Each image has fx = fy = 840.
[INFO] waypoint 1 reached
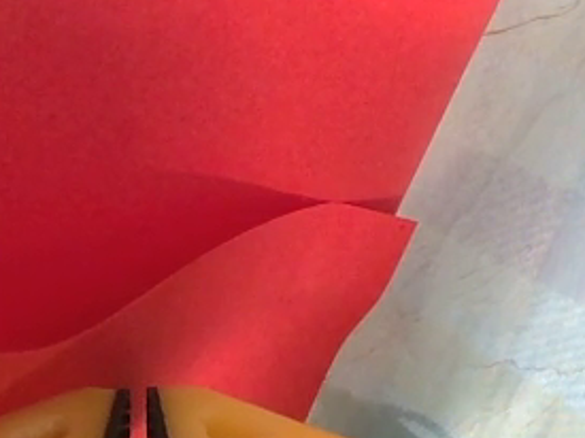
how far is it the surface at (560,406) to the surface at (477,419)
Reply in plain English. Around 7.0 centimeters.
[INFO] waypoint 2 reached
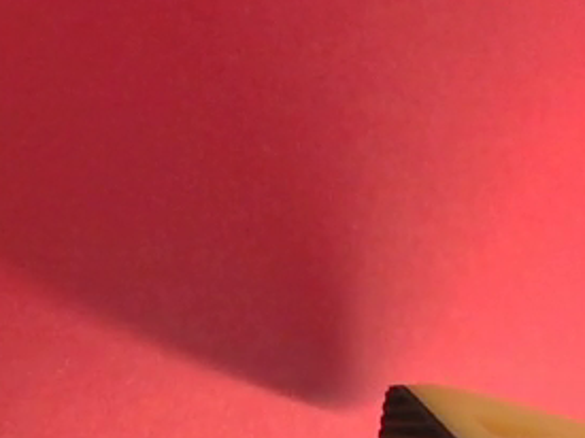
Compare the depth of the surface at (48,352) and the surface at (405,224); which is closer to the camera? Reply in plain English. Should be the surface at (48,352).
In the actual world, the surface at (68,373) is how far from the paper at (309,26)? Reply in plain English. 5.0 centimeters
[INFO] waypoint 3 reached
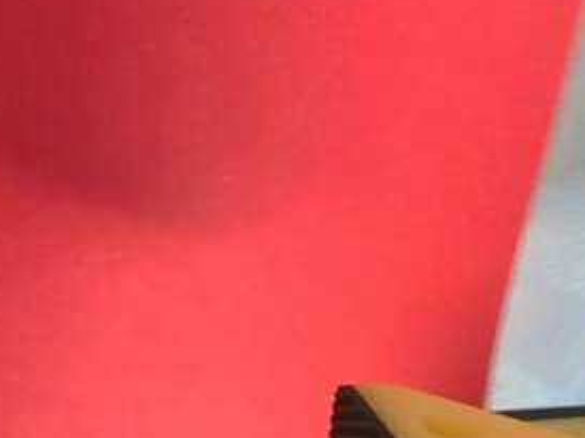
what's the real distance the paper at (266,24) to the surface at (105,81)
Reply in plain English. About 2.5 centimeters.
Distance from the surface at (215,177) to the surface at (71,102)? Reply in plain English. Approximately 2.5 centimeters.
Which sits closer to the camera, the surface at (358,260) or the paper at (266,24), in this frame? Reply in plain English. The paper at (266,24) is closer to the camera.
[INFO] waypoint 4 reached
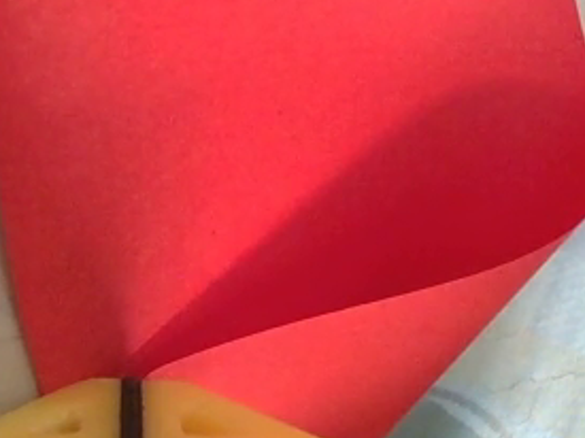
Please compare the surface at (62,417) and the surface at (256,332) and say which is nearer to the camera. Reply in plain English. The surface at (62,417) is nearer the lens.
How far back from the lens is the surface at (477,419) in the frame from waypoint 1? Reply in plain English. Looks like 20.8 centimeters.
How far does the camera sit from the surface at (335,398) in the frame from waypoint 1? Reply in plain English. Around 14.1 centimeters.
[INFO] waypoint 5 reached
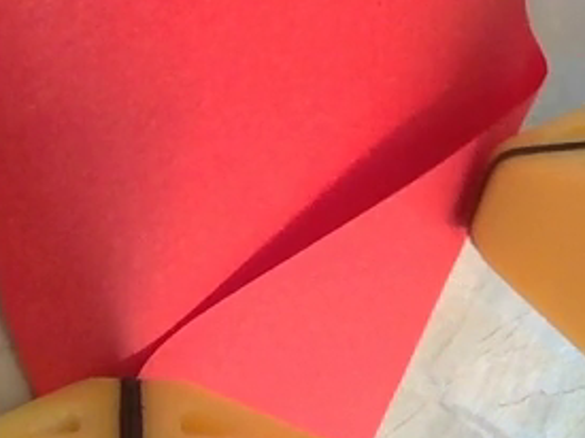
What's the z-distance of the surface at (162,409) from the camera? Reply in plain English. The camera is 8.3 centimeters from the surface at (162,409).
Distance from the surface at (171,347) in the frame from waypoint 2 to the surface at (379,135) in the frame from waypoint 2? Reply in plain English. I get 3.7 centimeters.
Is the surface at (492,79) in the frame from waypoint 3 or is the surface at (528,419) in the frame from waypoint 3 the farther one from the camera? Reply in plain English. That's the surface at (528,419) in the frame from waypoint 3.
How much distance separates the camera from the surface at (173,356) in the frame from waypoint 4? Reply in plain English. 9.7 centimeters, roughly.
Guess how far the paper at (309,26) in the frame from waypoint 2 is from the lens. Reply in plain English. Maybe 9.6 centimeters.
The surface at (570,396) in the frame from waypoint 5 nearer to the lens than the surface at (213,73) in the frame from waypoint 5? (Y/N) N
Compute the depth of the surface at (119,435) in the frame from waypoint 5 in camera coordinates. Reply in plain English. The surface at (119,435) in the frame from waypoint 5 sits about 7.7 centimeters away.
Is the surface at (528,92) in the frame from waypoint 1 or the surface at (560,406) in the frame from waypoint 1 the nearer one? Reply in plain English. The surface at (528,92) in the frame from waypoint 1 is closest.
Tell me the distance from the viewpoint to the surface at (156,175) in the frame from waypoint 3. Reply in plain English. 11.4 centimeters or so.
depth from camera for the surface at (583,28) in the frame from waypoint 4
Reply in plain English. The depth is 16.7 centimeters.
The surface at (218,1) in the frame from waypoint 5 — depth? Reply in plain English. About 8.2 centimeters from the camera.
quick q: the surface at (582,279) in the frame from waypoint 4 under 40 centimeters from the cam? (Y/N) Y
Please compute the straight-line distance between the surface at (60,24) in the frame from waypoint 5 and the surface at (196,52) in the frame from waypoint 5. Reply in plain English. Close to 1.8 centimeters.
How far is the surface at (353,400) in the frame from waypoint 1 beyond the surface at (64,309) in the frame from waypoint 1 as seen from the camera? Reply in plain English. Just about 6.5 centimeters.
